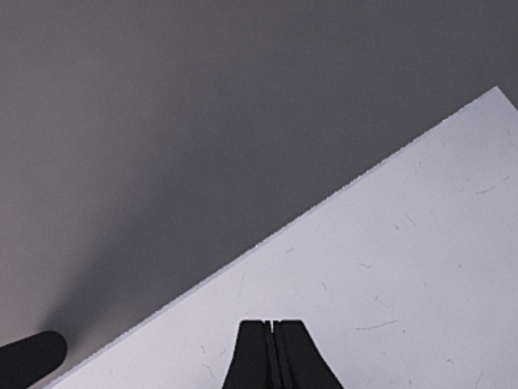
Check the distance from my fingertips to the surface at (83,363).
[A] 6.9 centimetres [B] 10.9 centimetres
[B] 10.9 centimetres
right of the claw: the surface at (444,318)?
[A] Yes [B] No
[A] Yes
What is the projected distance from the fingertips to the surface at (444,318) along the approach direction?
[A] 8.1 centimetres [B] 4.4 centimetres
[A] 8.1 centimetres
